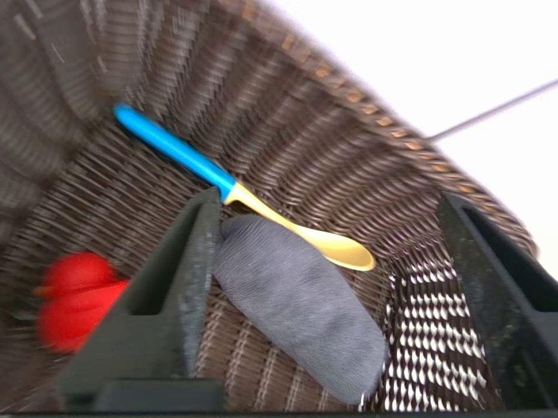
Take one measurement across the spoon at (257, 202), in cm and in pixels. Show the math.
Actual size ≈ 19.9 cm
Endpoints: (118, 120), (369, 269)
Apparent size = √((369 − 118)² + (269 − 120)²) = 292 px
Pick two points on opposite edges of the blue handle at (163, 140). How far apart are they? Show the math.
Actual size ≈ 8.4 cm
Endpoints: (116, 105), (230, 191)
Apparent size = √((230 − 116)² + (191 − 105)²) = 143 px
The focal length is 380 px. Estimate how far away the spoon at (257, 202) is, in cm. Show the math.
Distance = focal length × actual size ÷ apparent size = 380 × 19.9 ÷ 292 = 25.9 cm
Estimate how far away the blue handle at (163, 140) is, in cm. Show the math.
Distance = focal length × actual size ÷ apparent size = 380 × 8.4 ÷ 143 = 22.3 cm
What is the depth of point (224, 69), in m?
0.189
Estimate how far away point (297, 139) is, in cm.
21.5
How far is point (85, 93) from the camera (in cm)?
19.4
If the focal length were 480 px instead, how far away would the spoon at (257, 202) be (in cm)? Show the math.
Distance = focal length × actual size ÷ apparent size = 480 × 19.9 ÷ 292 = 32.7 cm
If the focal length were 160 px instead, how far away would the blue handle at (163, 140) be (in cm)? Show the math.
Distance = focal length × actual size ÷ apparent size = 160 × 8.4 ÷ 143 = 9.4 cm
